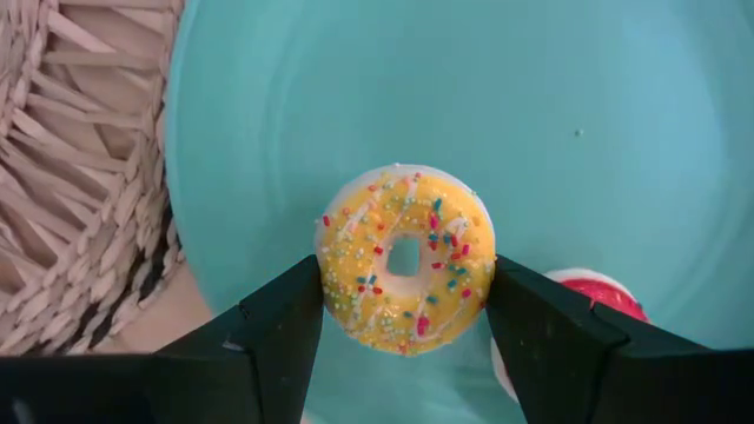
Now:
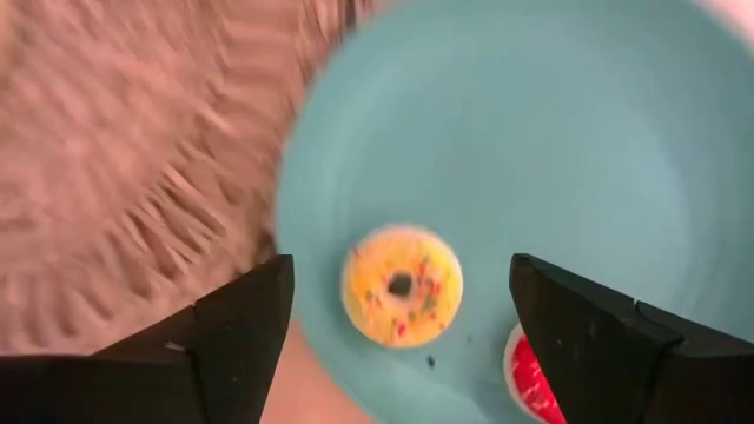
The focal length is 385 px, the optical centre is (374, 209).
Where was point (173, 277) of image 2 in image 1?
[46, 262]
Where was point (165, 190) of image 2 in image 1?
[14, 142]
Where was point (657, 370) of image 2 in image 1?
on the gripper
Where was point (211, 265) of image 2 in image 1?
[98, 243]
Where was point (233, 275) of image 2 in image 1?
[132, 256]
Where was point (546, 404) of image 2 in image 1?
hidden
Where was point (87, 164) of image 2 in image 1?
out of view
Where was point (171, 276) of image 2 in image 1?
[44, 262]
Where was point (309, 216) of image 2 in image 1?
[224, 171]
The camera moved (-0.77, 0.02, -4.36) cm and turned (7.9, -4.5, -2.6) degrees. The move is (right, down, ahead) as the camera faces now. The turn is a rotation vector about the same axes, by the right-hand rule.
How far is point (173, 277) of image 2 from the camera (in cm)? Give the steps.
Match in image 1: (46, 262)
Lens distortion: small
Corrected for the turn = (46, 262) rotated by (-7.9, 4.5, 2.6) degrees = (85, 299)
Disparity in x = 85 − 173 = -88 px
Pixels from centre = 85 − 374 = -289 px
Depth = (focal length × move right − pixels from centre × move ahead) ÷ disparity = (385 × (-0.77) − (-289) × (-4.36)) ÷ (-88) = (-296.45 − 1260.04) ÷ (-88) = -1556.49 ÷ (-88) = 17.7 cm
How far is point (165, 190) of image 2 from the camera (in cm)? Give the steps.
Match in image 1: (14, 142)
Lens distortion: small
Corrected for the turn = (14, 142) rotated by (-7.9, 4.5, 2.6) degrees = (74, 184)
Disparity in x = 74 − 165 = -91 px
Pixels from centre = 74 − 374 = -300 px
Depth = (focal length × move right − pixels from centre × move ahead) ÷ disparity = (385 × (-0.77) − (-300) × (-4.36)) ÷ (-91) = (-296.45 − 1308) ÷ (-91) = -1604.45 ÷ (-91) = 17.6 cm
